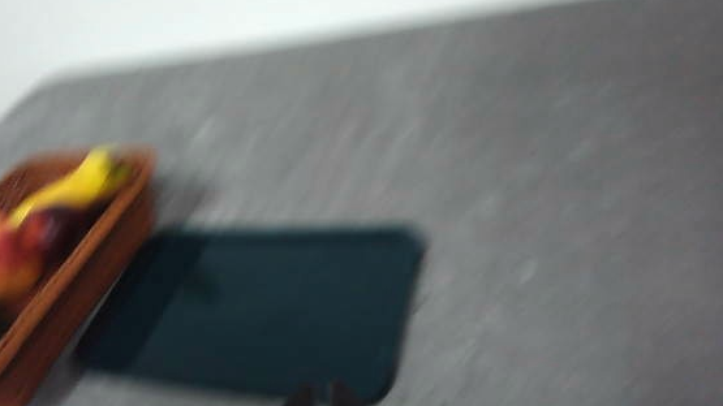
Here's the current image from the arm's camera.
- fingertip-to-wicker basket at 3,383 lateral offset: Left by 23.2cm
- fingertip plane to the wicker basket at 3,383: 26.8cm
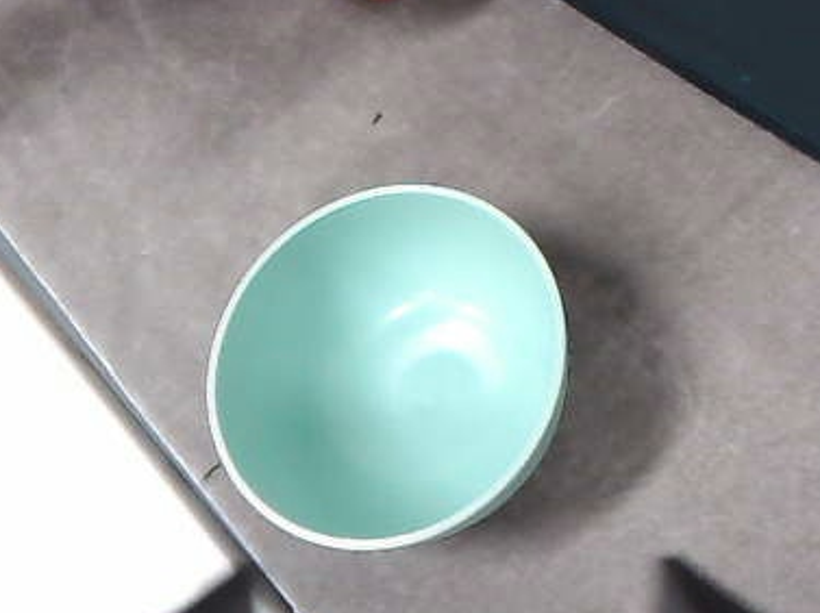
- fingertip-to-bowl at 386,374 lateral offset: Left by 2.6cm
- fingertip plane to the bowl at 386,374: 22.8cm
